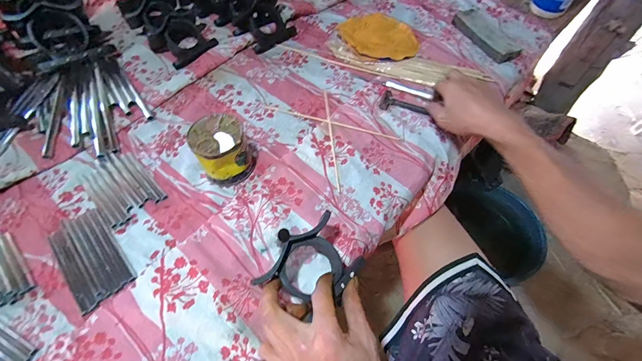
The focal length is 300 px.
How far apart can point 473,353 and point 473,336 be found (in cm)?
2.1

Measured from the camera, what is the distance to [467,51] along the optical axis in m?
0.612

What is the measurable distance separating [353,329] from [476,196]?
938 mm

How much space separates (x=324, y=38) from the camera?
24.61 inches

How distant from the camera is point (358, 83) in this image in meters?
0.562

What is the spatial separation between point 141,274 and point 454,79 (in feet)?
1.646

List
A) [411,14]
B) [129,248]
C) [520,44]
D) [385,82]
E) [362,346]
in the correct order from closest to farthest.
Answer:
[362,346] → [129,248] → [385,82] → [520,44] → [411,14]

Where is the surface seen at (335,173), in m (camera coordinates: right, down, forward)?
(0.022, -0.010, 0.449)

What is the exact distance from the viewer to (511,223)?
40.58 inches

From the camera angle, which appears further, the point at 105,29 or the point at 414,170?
the point at 105,29

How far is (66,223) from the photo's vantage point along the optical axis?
0.398 m

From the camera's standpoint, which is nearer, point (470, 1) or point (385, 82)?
point (385, 82)

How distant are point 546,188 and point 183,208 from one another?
18.47 inches

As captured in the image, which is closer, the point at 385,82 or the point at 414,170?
the point at 414,170

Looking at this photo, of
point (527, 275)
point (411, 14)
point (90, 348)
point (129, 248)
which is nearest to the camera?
point (90, 348)

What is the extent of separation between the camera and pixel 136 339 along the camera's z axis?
331 mm

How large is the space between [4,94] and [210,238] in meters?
0.458

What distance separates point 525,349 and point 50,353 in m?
0.555

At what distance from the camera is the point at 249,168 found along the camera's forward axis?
1.484 feet

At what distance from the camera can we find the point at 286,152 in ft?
1.567

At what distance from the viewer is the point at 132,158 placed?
47.3 centimetres

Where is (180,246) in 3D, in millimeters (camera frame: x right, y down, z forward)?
(-177, 83, 383)

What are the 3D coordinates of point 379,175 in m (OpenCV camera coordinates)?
(0.087, -0.008, 0.451)
